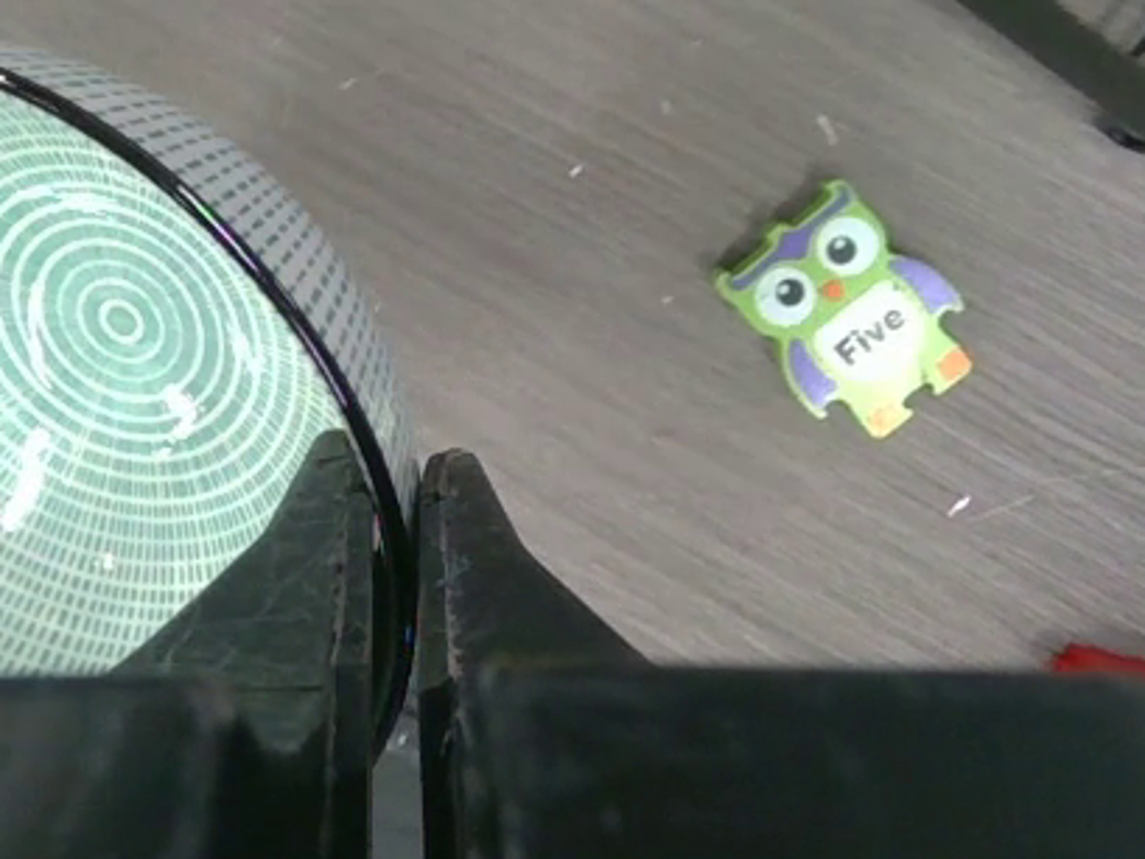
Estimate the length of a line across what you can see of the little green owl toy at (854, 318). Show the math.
Actual size ~ 6.3 cm
Opposite edges: (778, 228), (915, 390)
Size in pixels = sqrt((915 - 778)**2 + (390 - 228)**2) = 212 px
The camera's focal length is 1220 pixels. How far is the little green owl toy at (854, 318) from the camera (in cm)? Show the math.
Distance = focal length * actual size / size in pixels = 1220 * 6.3 / 212 = 36.3 cm
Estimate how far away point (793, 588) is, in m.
0.39
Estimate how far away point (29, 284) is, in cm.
16.9
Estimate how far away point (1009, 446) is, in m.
0.37
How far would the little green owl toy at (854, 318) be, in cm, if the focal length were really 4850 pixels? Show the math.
Distance = focal length * actual size / size in pixels = 4850 * 6.3 / 212 = 144.1 cm
